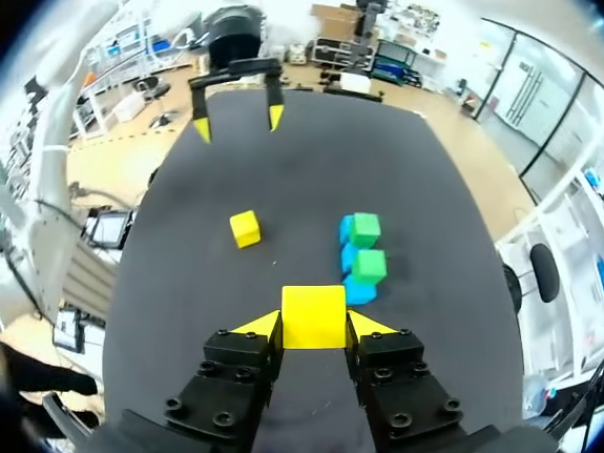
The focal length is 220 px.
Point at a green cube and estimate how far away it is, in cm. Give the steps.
Location: (370, 267)
Edge pixels: (369, 249), (369, 284)
Span in the image = 284 − 249 = 35 px
Actual span ≈ 3.8 cm
Distance from the camera = focal length × actual span ÷ span in the image = 220 × 3.8 ÷ 35 = 23.9 cm
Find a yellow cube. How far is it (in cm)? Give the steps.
Location: (246, 230)
Edge pixels: (240, 213), (250, 244)
Span in the image = √((250 − 240)² + (244 − 213)²) = 33 px
Actual span ≈ 4.2 cm
Distance from the camera = focal length × actual span ÷ span in the image = 220 × 4.2 ÷ 33 = 28.0 cm
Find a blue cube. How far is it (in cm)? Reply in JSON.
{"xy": [360, 293], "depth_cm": 24.2}
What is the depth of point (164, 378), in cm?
16.8
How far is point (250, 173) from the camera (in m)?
0.351
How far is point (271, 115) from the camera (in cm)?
26.7
